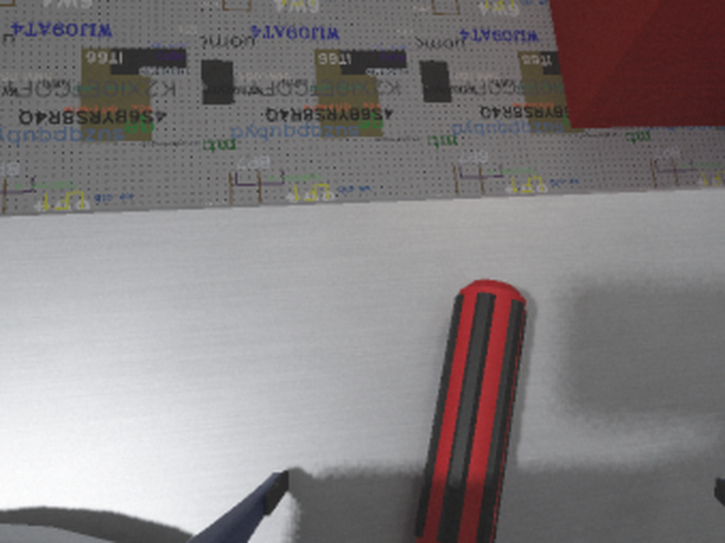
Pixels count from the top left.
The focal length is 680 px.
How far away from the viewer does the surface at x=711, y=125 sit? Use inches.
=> 50.6
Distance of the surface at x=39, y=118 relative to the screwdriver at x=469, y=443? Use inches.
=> 47.9
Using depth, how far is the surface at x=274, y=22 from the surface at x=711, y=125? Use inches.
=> 33.9
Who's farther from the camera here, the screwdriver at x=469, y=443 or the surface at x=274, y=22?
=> surface at x=274, y=22
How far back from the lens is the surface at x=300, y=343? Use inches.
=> 7.4
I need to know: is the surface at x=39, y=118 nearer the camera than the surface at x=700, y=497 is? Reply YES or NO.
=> NO
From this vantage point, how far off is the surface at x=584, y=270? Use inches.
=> 7.9
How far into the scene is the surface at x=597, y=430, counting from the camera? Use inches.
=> 7.3
